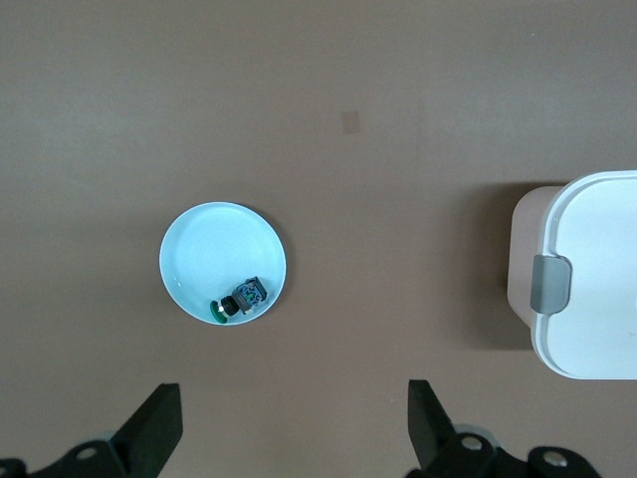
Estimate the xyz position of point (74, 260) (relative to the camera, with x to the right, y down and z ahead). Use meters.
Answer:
(-0.376, 0.026, 0.581)

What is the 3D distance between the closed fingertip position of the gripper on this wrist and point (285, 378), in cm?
47.4

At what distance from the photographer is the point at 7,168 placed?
1.827 feet

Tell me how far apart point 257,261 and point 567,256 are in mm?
392

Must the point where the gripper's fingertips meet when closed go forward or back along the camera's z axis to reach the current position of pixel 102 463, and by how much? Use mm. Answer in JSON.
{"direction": "back", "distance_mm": 66}

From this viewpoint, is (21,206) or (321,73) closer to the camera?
(321,73)

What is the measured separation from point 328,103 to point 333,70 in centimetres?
4.3

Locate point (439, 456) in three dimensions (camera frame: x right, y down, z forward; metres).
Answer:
(0.031, 0.056, 0.101)

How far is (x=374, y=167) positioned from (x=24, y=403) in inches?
26.86

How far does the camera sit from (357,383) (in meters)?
0.609

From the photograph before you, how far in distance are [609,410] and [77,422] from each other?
865 millimetres

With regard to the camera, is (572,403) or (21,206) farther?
(572,403)

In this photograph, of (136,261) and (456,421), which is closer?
(136,261)

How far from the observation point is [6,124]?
0.544m

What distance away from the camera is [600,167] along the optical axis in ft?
1.750

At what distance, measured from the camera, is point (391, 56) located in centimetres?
51.2

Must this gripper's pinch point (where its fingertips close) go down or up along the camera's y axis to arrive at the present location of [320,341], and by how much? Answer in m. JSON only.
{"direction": "down", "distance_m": 0.089}

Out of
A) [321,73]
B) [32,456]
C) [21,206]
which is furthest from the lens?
[32,456]

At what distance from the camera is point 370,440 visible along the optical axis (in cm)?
62.9

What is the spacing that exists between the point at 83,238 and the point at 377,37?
0.512 m

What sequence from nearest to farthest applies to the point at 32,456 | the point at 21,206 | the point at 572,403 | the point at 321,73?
the point at 321,73 → the point at 21,206 → the point at 572,403 → the point at 32,456

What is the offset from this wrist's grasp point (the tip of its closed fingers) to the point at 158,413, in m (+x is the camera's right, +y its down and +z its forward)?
(-0.045, -0.005, -0.035)

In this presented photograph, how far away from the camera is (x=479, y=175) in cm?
54.0

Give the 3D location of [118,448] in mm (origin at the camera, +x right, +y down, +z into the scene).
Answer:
(-59, 60, 111)

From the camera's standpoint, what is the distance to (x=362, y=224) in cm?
55.8

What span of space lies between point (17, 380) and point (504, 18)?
0.908m

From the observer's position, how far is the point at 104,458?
0.331 feet
